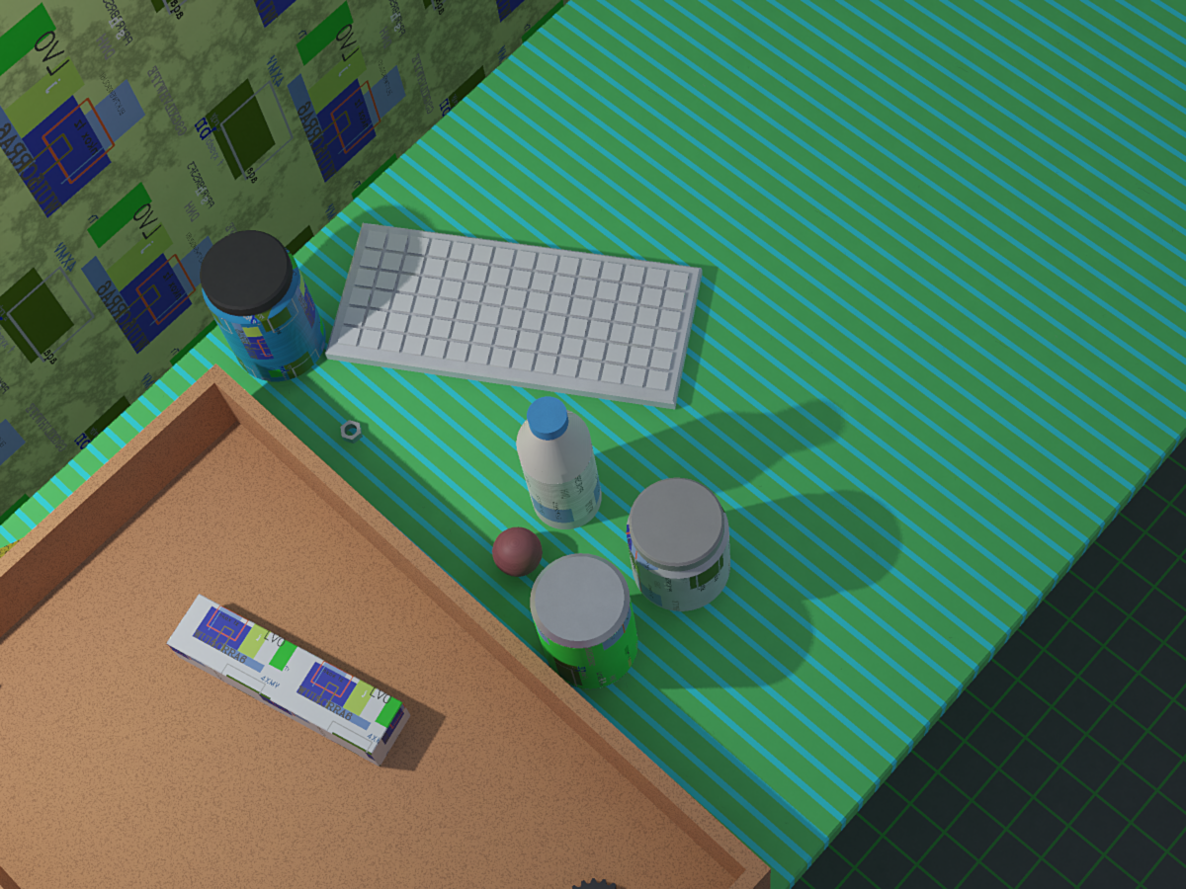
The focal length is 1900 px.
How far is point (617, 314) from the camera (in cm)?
159.5
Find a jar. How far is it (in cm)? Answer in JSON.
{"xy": [262, 305], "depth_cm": 149.9}
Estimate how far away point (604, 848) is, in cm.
142.2
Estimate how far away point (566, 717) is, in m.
1.440
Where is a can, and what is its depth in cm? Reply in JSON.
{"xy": [585, 620], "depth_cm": 138.7}
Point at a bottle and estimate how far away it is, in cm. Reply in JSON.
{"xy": [558, 464], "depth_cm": 142.9}
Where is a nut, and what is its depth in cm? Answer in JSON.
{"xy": [351, 426], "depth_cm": 158.6}
